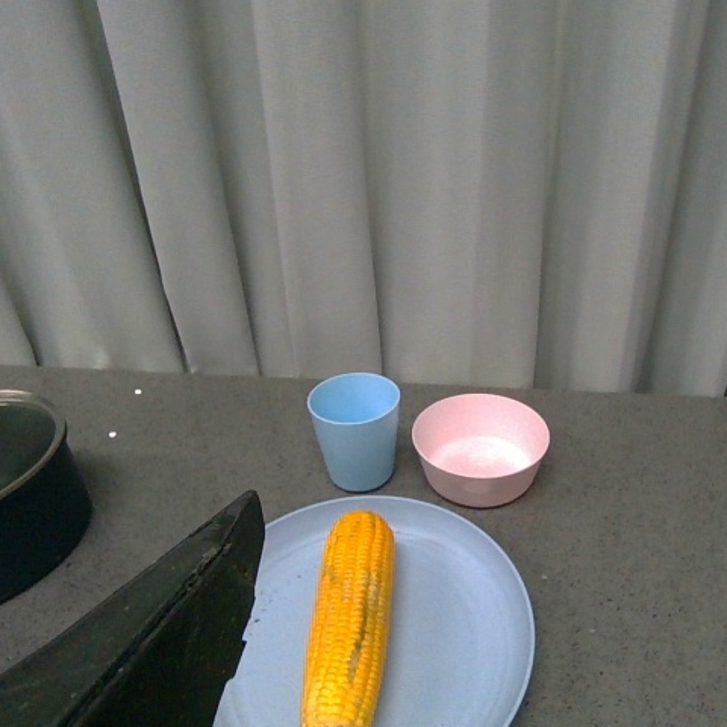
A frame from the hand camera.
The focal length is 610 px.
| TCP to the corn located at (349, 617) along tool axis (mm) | 160 |
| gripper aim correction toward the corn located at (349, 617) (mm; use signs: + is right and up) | (-68, -236) |
